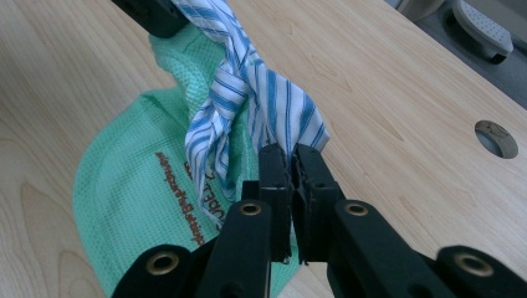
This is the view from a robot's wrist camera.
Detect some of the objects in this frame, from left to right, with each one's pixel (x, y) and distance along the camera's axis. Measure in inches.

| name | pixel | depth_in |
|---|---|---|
| green mesh bag | [133, 189] | 7.4 |
| gray office chair | [476, 24] | 52.6 |

